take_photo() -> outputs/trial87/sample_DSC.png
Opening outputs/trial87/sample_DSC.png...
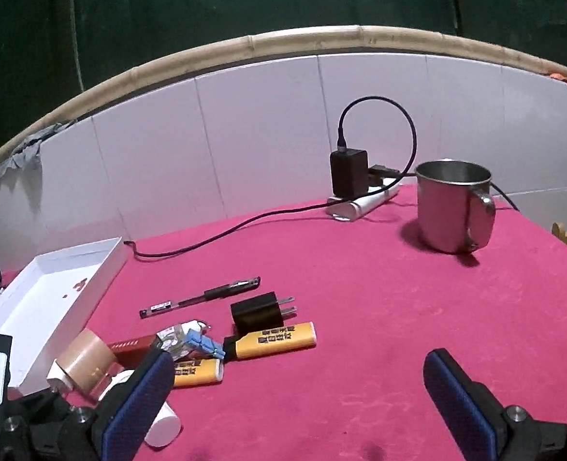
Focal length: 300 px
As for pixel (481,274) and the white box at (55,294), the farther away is the white box at (55,294).
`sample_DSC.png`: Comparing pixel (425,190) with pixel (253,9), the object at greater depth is pixel (253,9).
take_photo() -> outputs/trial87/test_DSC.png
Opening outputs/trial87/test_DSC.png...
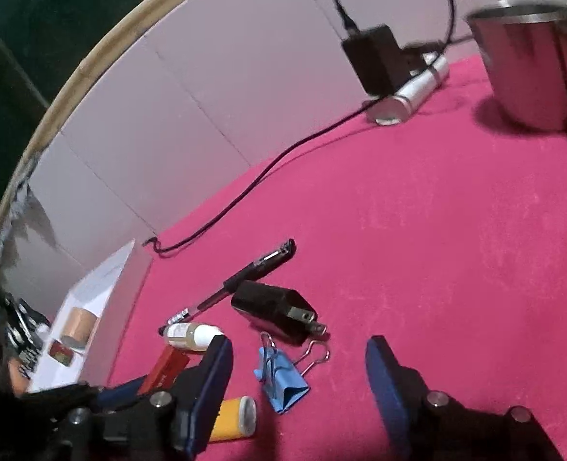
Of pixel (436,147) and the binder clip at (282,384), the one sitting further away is pixel (436,147).
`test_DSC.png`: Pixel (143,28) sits 0.315 meters from the camera.
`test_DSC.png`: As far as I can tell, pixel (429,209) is 0.168 meters from the camera.
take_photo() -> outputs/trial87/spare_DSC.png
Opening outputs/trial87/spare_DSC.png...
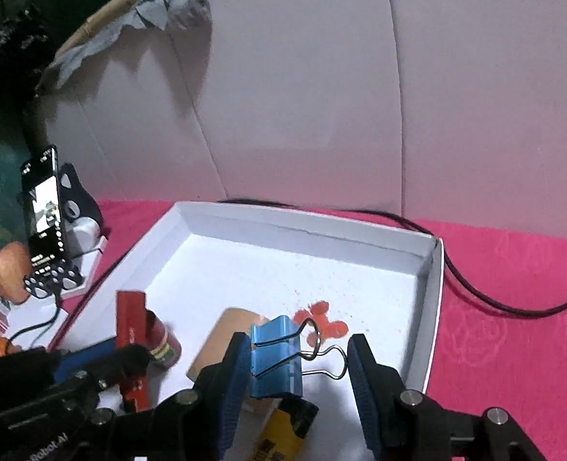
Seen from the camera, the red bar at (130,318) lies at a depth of 0.159 meters.
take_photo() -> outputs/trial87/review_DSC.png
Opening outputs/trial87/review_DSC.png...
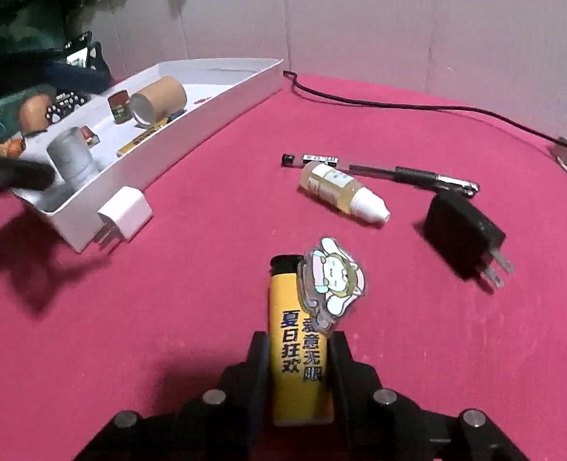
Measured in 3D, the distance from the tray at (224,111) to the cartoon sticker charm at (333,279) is 0.219 meters.
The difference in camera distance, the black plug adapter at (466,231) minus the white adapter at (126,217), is -0.050 meters.
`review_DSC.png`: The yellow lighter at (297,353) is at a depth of 0.109 meters.
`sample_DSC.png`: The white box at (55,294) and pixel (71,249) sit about 0.092 meters from each other.
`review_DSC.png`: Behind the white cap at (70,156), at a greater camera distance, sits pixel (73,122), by 0.126 meters.
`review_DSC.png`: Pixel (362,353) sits 0.118 meters from the camera.
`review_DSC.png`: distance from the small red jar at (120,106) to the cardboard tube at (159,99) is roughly 0.094 meters
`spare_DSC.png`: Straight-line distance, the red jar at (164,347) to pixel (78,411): 0.100 meters.
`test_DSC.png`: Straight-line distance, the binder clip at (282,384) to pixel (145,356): 0.173 meters.
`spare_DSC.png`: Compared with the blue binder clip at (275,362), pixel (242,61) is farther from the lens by 0.122 meters.
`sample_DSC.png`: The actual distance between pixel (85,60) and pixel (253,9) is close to 0.378 meters.
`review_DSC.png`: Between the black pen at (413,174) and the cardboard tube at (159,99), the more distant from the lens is the cardboard tube.
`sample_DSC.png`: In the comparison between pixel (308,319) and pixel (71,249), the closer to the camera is pixel (308,319).
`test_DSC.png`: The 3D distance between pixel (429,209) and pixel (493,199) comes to 0.042 meters.
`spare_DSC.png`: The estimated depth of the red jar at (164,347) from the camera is 0.188 meters.
